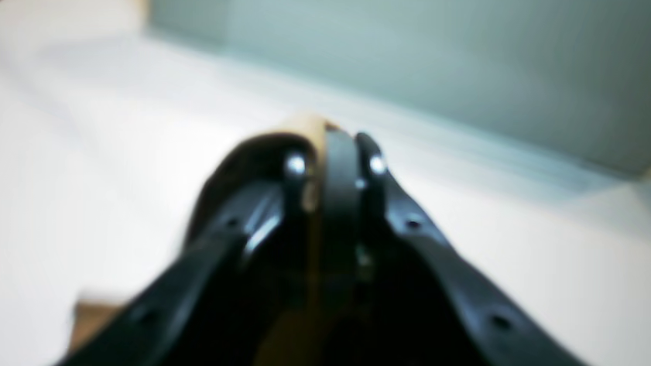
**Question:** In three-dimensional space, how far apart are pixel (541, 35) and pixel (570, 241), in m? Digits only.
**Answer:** 0.254

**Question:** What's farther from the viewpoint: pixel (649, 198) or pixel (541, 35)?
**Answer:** pixel (649, 198)

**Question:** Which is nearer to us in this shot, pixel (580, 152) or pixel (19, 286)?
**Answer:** pixel (19, 286)

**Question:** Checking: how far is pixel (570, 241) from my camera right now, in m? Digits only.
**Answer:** 0.501

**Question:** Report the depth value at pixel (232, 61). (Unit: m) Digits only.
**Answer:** 0.565

